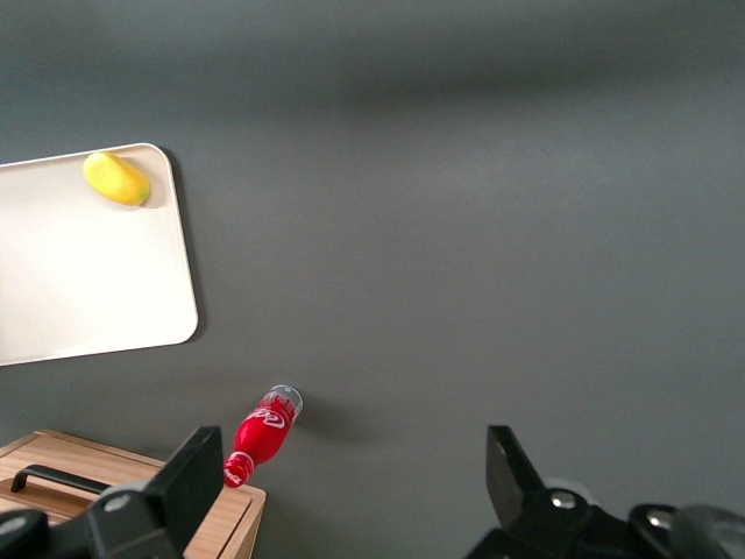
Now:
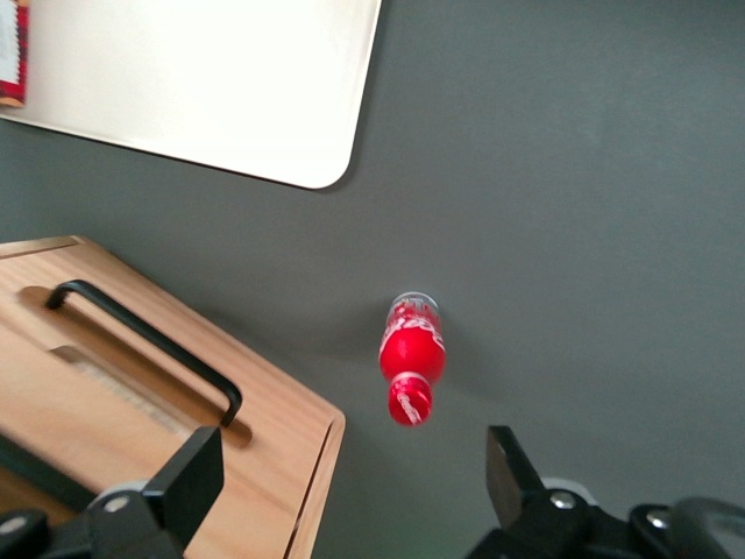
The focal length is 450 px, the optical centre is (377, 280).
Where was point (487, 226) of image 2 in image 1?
[304, 325]
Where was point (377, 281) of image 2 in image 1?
[248, 388]
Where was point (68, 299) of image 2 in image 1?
[28, 480]
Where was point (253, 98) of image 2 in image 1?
[123, 299]
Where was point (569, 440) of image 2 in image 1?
[431, 453]
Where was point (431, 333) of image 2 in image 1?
[263, 418]
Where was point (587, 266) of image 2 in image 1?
[382, 326]
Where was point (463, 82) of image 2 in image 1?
[249, 241]
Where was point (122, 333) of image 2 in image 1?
[73, 490]
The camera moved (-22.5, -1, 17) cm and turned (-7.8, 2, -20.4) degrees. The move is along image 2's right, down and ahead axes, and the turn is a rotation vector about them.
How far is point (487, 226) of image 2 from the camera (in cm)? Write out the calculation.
In image 1: (304, 325)
Lens distortion: small
Corrected for the turn = (304, 325) rotated by (7.8, -2, 20.4) degrees = (288, 234)
Disparity in x = 288 - 487 = -199 px
Pixels from centre = 288 - 377 = -89 px
Depth = (focal length * move right - pixels from centre * move ahead) / disparity = (450 * (-22.5) - (-89) * 17) / (-199) = (-10125 - (-1513)) / (-199) = -8612 / (-199) = 43.3 cm
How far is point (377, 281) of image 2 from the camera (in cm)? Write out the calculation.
In image 1: (248, 388)
Lens distortion: small
Corrected for the turn = (248, 388) rotated by (7.8, -2, 20.4) degrees = (214, 273)
Disparity in x = 214 - 377 = -163 px
Pixels from centre = 214 - 377 = -163 px
Depth = (focal length * move right - pixels from centre * move ahead) / disparity = (450 * (-22.5) - (-163) * 17) / (-163) = (-10125 - (-2771)) / (-163) = -7354 / (-163) = 45.1 cm
